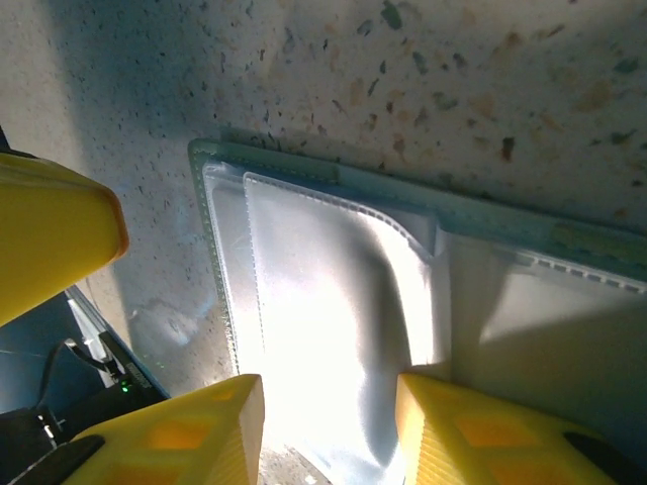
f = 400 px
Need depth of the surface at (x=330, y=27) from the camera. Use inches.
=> About 3.0 in
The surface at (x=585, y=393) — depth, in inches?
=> About 2.5 in
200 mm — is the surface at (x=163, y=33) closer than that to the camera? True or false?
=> True
